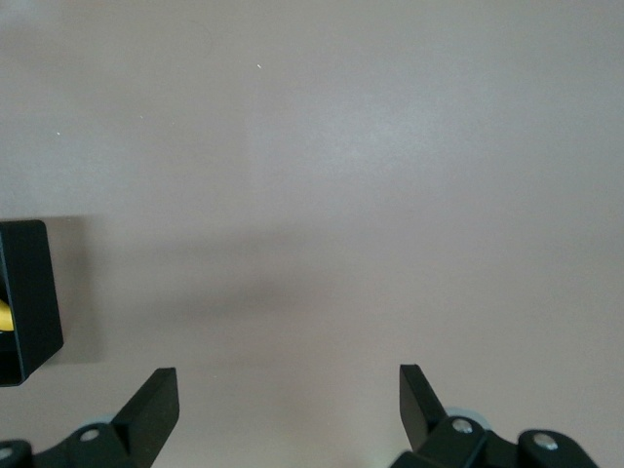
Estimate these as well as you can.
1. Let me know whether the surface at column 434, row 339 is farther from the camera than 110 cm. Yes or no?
no
